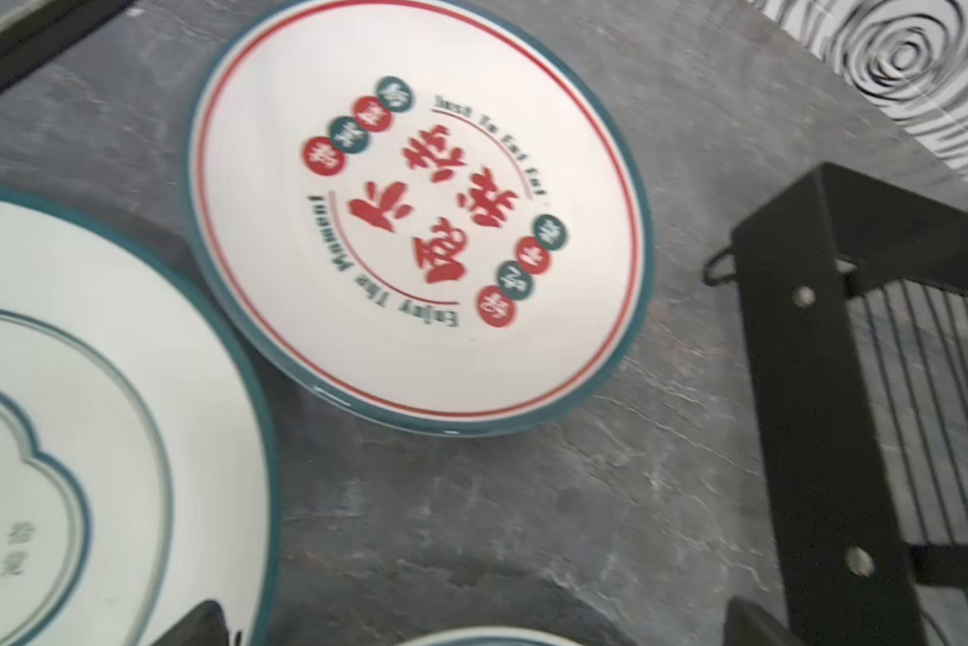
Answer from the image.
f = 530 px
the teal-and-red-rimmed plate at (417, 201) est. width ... 197 millimetres
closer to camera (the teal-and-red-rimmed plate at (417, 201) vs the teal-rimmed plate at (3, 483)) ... the teal-rimmed plate
